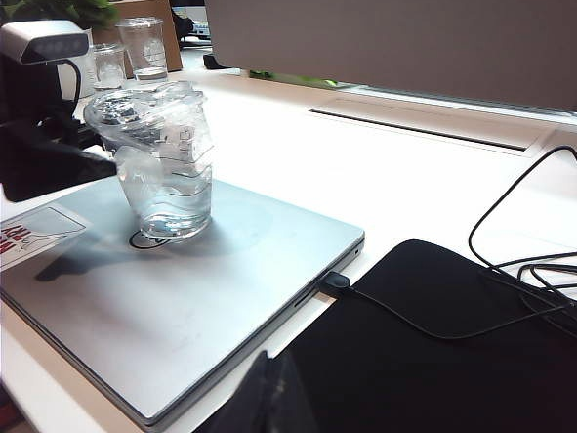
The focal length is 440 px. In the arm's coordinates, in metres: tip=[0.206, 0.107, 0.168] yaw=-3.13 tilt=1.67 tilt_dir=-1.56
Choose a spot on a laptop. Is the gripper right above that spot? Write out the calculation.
Laptop: pixel (152, 318)
Where the gripper would land: below the image
Offset right in the image ~ -0.113 m
Offset up in the image ~ 0.171 m
Image right, in the arm's axes = (cos(yaw), sin(yaw)) = (cos(-3.13), sin(-3.13)) = (-1.000, -0.012)
Image up, in the arm's axes = (-sin(yaw), cos(yaw)) = (0.012, -1.000)
Move = offset right * image right + offset up * image up = -0.113 * (-1.000, -0.012) + 0.171 * (0.012, -1.000) = (0.115, -0.170) m
New position = tip + move = (0.206, 0.107) + (0.115, -0.170) = (0.321, -0.063) m
Distance to move = sqrt(0.115**2 + (-0.170)**2) = 0.205 m
Lined up (within 0.02 m)? 0.205 >= 0.02, so no
